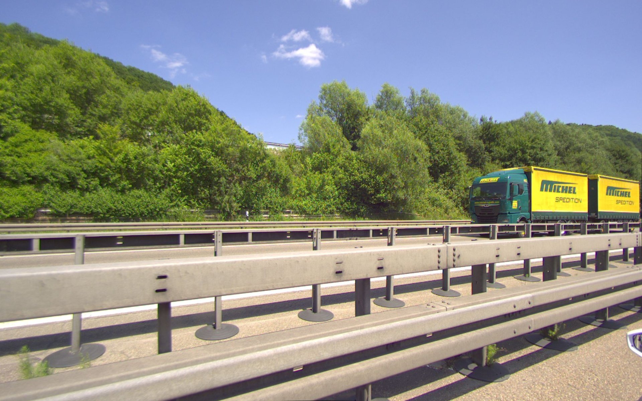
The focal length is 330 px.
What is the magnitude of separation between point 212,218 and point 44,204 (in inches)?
335

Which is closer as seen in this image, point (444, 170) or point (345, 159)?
point (345, 159)

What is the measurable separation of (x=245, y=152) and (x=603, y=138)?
70539 millimetres

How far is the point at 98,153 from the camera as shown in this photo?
18813 mm

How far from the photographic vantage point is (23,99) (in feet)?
61.3

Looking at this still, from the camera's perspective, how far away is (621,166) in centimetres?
5788

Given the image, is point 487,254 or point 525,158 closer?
point 487,254

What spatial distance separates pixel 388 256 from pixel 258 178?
62.3ft

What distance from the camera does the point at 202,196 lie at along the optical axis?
70.4 ft

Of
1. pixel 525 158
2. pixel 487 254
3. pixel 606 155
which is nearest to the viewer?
pixel 487 254

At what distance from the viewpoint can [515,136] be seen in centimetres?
4686

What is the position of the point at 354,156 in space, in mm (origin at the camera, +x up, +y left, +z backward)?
(4068, -2834, -30112)

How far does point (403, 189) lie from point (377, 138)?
5.13m

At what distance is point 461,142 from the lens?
4516 cm

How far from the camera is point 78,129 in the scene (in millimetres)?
22755

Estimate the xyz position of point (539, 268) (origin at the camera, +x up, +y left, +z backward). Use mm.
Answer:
(-719, -2451, -3732)

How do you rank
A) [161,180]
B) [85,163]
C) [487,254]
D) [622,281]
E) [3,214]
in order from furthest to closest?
[161,180] > [85,163] > [3,214] > [622,281] > [487,254]

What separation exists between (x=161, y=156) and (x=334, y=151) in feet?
49.6

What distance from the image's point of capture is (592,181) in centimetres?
2456

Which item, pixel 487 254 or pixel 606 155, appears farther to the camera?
pixel 606 155

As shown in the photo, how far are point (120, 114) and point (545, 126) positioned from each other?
6592 cm

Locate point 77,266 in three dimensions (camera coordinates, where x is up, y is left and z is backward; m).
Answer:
(-1.45, 5.86, -7.84)

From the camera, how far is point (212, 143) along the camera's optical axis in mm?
22338
